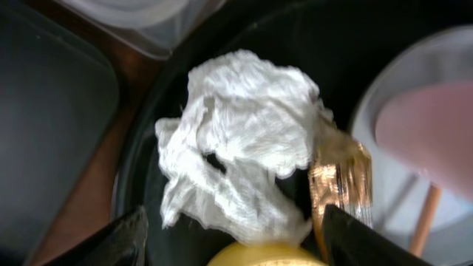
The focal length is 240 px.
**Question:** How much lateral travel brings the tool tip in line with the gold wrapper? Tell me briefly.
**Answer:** About 6.7 cm right, I think.

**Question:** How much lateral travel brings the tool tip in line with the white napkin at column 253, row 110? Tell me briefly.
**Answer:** About 1.1 cm right, I think.

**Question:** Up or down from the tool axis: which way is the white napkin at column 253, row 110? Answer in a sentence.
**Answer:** It's up.

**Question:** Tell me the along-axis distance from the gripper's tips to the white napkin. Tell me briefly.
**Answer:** 6.6 cm along the approach axis.

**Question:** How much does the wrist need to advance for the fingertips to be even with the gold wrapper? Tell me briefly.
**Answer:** Approx. 5.5 cm.

